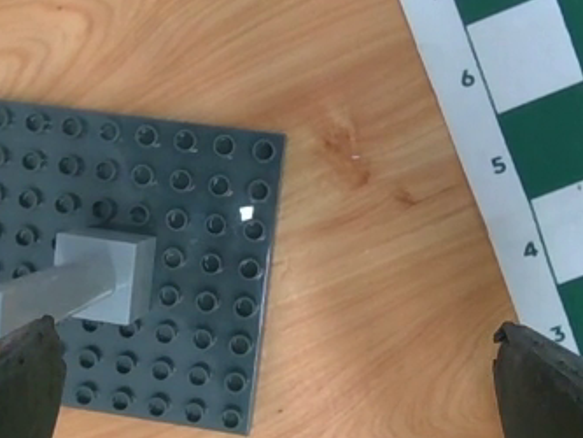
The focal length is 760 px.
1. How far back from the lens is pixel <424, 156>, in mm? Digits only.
311
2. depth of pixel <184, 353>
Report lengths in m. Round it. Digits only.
0.32
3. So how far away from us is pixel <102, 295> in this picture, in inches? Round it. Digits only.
11
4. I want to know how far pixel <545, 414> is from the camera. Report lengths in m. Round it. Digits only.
0.12
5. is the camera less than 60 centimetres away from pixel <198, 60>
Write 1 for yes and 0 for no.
1
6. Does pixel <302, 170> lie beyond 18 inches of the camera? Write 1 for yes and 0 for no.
0
